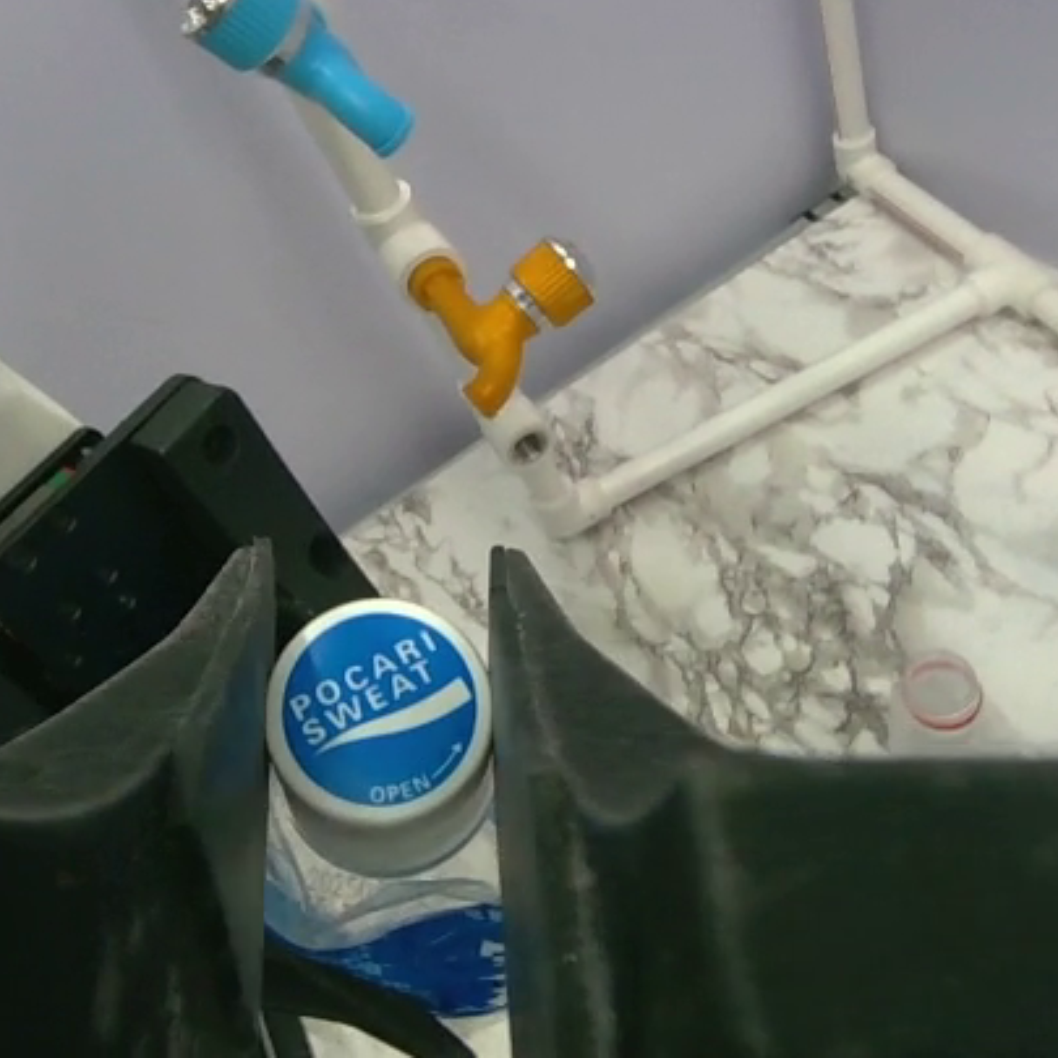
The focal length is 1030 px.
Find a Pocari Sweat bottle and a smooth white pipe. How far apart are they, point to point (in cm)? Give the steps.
Pocari Sweat bottle: at (340, 690), depth: about 12.5 cm
Smooth white pipe: at (991, 286), depth: about 72.1 cm
Offset across the image: about 42.7 cm
Depth offset = 72.1 - 12.5 = 59.6 cm
Distance = sqrt(offset across the image^2 + depth offset^2) = sqrt(42.7^2 + 59.6^2) = 73.3 cm
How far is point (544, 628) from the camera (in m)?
0.108
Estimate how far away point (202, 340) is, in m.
0.727
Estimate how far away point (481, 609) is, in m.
0.752
